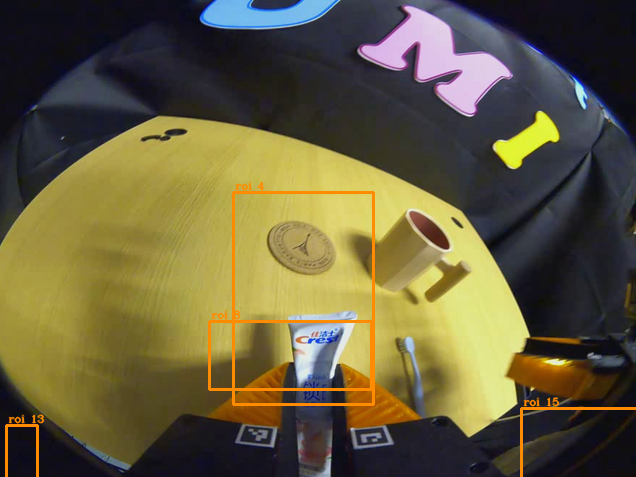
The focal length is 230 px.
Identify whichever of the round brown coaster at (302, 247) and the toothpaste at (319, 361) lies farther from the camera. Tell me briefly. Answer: The round brown coaster lies farther out.
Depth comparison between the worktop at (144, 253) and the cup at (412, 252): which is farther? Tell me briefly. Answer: The cup is further.
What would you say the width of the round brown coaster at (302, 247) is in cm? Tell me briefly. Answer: Best guess: 9.2 cm.
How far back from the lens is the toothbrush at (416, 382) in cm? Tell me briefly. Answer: 21.7 cm.
